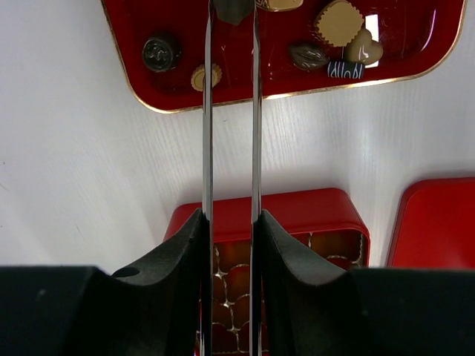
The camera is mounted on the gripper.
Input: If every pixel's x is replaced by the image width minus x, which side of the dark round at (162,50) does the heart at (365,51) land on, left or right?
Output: left
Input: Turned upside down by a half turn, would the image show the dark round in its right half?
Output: yes
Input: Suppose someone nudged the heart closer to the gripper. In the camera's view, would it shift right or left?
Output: left
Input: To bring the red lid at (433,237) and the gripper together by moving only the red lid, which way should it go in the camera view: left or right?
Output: left
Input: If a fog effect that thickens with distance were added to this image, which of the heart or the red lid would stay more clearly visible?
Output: the heart
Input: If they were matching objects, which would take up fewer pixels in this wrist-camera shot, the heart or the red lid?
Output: the red lid
